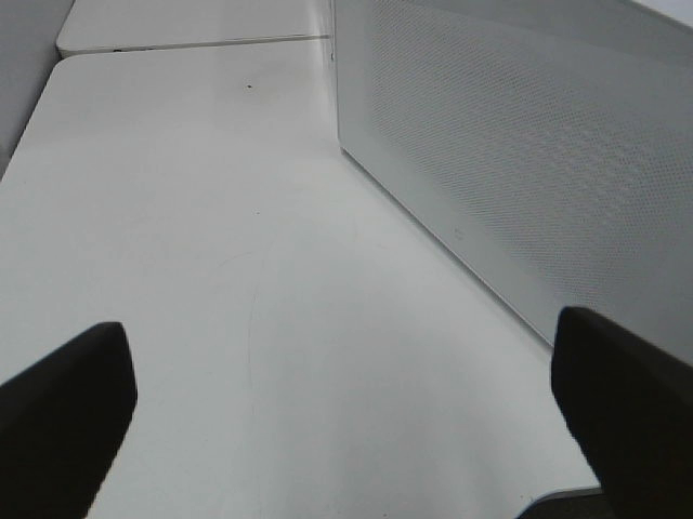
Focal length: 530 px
Give the depth of the spot at pixel (256, 284) relative to the camera. Use mm. Roughly is fine. Tell me briefly. Looks like 442 millimeters.
Along the viewing direction, how far away is the spot at pixel (279, 186)? Use mm. Roughly is fine. Answer in a sentence. The spot at pixel (279, 186) sits about 519 millimeters away.
Does the gap between the lens and the spot at pixel (63, 183) exceed 200 millimeters? yep
Which object, the spot at pixel (543, 267) or the spot at pixel (414, 243), has more distance to the camera? Tell me briefly. the spot at pixel (414, 243)
What distance separates the spot at pixel (256, 284) from the spot at pixel (63, 183)? Use mm. Roughly is fine. Tell me briefly. Somewhere around 240 millimeters.
Tell me how far into the scene the spot at pixel (144, 435) sits, measured from the camera. Use mm. Roughly is fine. Tell me briefly. Depth: 362 millimeters.
